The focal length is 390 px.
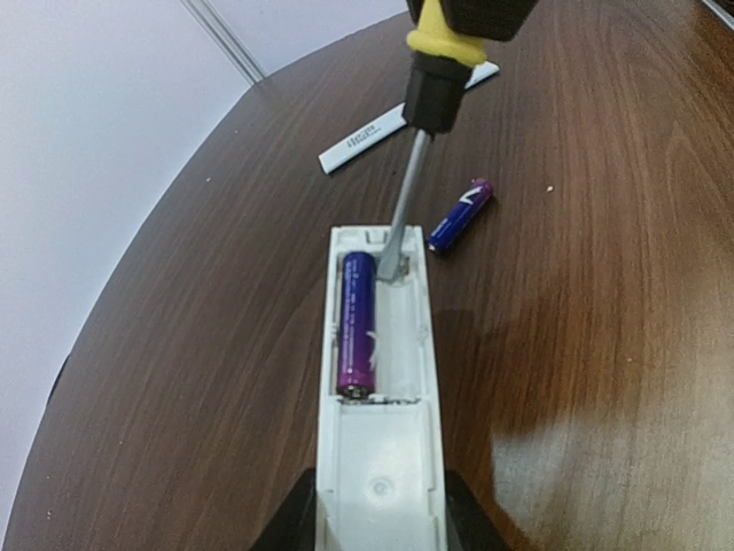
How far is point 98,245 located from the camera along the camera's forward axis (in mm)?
464

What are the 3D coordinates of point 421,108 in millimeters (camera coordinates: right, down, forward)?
(10, -42, 83)

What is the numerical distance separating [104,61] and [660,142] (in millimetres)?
719

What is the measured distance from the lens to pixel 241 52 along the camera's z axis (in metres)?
0.646

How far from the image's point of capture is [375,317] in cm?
10.7

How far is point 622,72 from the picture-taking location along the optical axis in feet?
0.595

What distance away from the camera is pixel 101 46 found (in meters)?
0.438

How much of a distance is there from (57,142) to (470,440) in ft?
2.085

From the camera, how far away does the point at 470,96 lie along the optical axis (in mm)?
242

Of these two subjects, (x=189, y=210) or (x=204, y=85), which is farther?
(x=204, y=85)

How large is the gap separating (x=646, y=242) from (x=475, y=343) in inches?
3.12

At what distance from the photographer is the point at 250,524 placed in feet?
0.460

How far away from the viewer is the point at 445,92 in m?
0.079

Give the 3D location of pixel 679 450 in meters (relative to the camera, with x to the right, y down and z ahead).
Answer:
(0.089, 0.048, 0.083)

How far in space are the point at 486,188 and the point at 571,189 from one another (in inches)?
1.58

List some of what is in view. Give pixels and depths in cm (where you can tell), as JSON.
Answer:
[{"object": "flat white cover strip", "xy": [396, 125]}, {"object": "white remote control", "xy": [379, 392], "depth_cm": 9.4}]

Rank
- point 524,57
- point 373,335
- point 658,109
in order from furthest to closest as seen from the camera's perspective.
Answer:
point 524,57 → point 658,109 → point 373,335

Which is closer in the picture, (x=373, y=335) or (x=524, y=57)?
(x=373, y=335)
